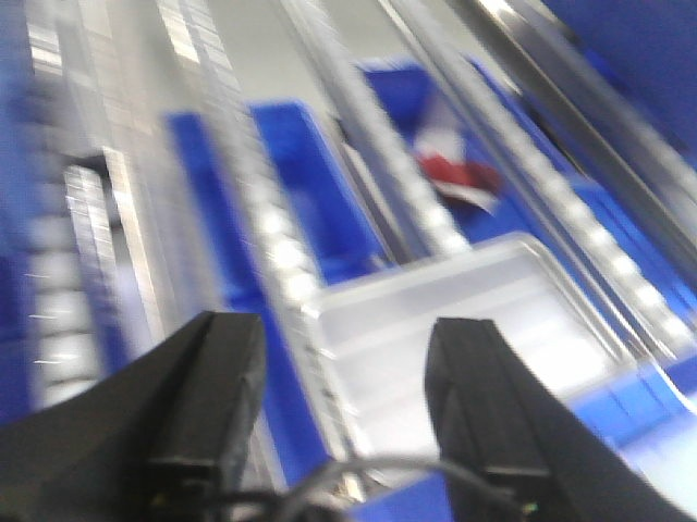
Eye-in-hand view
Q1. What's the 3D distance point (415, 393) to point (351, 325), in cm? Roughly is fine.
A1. About 6 cm

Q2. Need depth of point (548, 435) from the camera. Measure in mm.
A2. About 81 mm

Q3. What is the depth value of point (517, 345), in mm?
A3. About 399 mm

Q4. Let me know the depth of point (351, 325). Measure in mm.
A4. About 385 mm

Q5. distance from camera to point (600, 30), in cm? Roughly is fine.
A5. About 64 cm

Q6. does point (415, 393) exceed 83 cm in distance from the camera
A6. No

